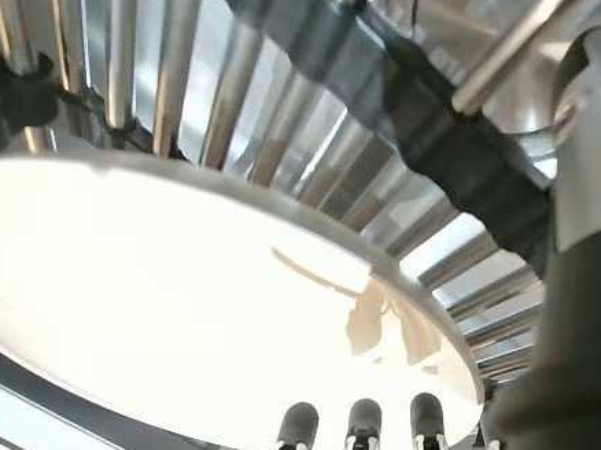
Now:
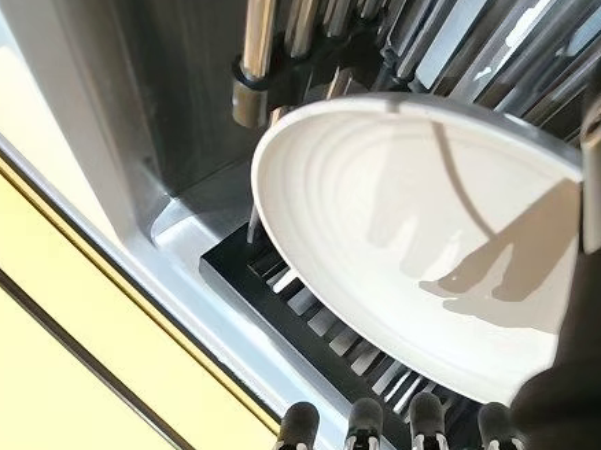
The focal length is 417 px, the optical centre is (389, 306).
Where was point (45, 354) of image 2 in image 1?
out of view
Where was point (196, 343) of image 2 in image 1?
out of view
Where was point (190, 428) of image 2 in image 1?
out of view
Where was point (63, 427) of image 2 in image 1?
out of view
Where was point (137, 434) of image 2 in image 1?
out of view
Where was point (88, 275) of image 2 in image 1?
out of view
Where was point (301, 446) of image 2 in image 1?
on the gripper
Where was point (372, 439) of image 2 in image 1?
on the gripper
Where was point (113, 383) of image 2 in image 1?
out of view
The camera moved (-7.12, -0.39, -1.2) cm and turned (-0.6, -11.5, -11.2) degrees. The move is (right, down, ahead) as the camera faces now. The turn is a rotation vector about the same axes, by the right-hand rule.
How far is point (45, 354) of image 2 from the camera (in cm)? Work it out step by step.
Match in image 1: out of view, so can't triangulate
Depth by eye ≈ 31.8 cm
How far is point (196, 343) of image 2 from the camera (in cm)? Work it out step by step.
Match in image 1: out of view, so can't triangulate
Depth by eye ≈ 35.0 cm
